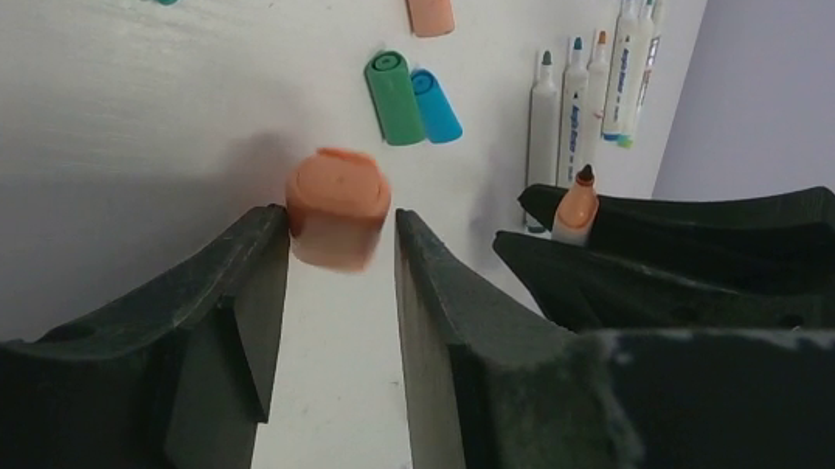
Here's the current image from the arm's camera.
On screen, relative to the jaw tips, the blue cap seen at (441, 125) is higher.
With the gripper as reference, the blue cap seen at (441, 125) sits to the right.
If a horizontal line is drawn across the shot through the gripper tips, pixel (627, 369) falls below it.
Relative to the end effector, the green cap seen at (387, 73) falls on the right.
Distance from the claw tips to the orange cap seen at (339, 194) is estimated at 1.0 centimeters.
